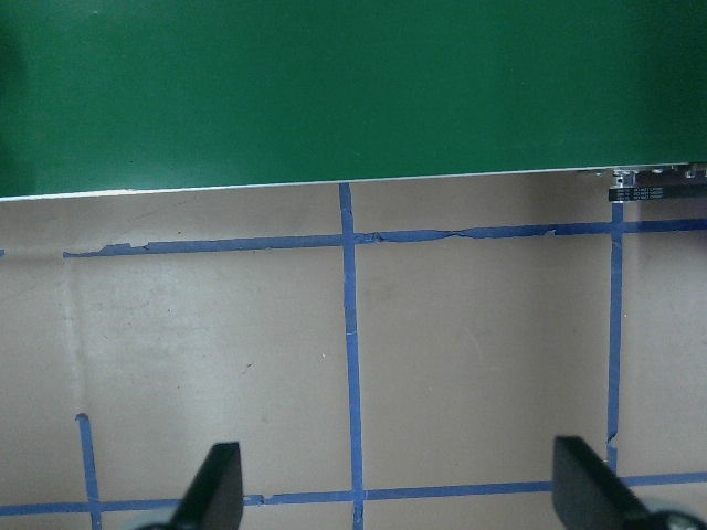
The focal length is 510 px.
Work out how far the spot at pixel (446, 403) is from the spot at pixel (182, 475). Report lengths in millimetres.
~253 mm

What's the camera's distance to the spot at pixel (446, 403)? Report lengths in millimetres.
Estimated at 470 mm.

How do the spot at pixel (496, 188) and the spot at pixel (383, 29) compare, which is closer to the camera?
The spot at pixel (383, 29) sits closer.

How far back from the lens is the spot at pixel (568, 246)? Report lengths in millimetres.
Roughly 453 mm from the viewpoint.

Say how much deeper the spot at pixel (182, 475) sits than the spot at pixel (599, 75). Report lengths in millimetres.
Just about 110 mm.

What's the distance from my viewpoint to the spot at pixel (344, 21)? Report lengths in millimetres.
Its depth is about 361 mm.

